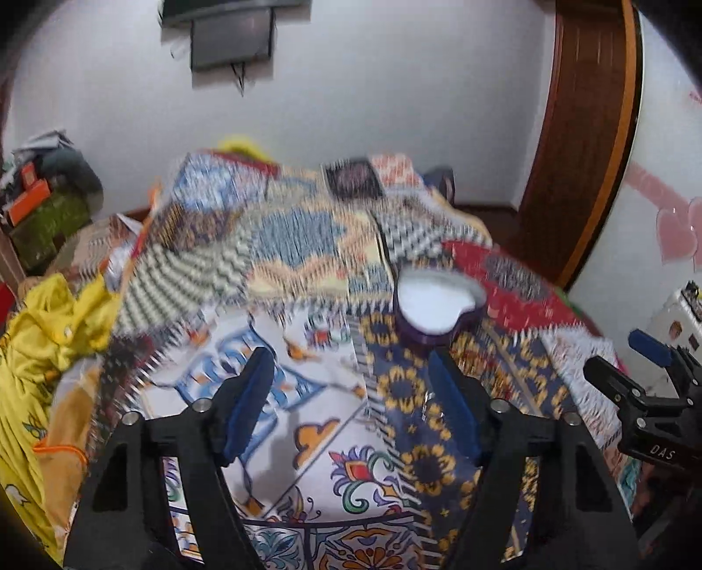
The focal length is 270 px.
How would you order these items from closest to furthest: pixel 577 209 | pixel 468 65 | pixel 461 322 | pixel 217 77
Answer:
pixel 461 322, pixel 217 77, pixel 468 65, pixel 577 209

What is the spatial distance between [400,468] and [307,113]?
1.451m

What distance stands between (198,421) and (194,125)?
1.482 meters

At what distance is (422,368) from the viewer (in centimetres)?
22.2

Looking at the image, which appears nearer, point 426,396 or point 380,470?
point 380,470

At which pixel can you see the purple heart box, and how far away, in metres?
(438, 307), 0.255 metres

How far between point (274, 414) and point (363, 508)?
0.265ft

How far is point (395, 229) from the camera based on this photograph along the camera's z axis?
1.288 feet

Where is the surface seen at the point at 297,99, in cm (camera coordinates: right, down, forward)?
(-27.4, -91.9, 110.8)

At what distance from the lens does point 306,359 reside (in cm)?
21.4

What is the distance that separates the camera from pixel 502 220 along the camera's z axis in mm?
1874

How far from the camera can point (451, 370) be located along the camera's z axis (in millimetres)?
91

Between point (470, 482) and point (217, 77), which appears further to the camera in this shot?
point (217, 77)

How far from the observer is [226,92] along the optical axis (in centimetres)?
97.1

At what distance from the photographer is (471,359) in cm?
22.6

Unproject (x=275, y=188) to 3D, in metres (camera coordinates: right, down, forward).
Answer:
(-0.172, -0.212, 0.564)

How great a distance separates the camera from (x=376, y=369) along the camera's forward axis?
0.725 feet

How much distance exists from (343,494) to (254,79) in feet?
4.848

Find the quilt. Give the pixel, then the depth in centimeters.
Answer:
(307,262), 31.5 centimeters
